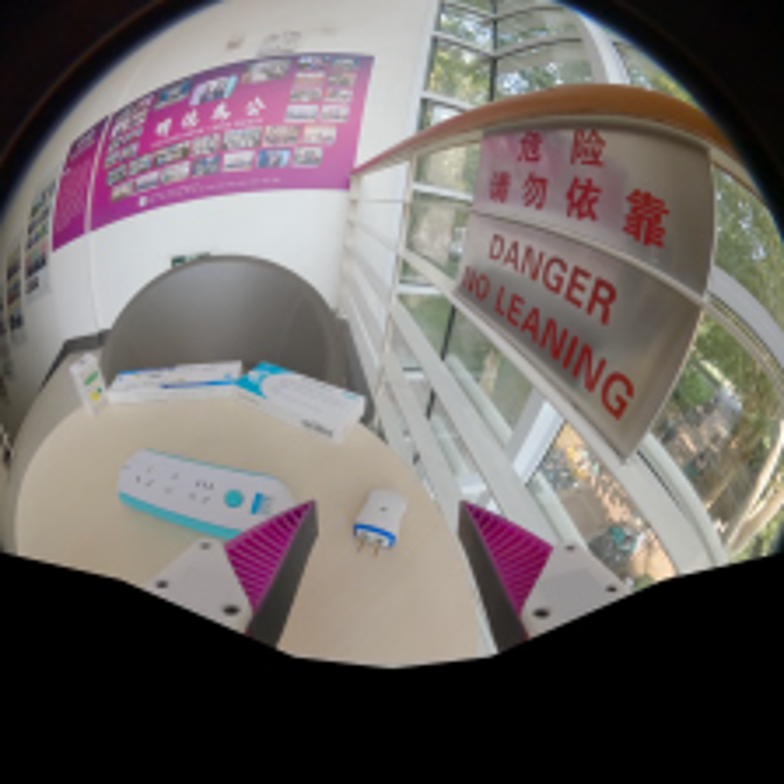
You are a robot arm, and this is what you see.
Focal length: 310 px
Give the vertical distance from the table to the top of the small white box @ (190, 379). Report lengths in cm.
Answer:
2 cm
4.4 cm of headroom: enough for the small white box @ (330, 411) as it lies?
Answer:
yep
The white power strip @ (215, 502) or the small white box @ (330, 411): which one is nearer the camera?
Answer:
the white power strip
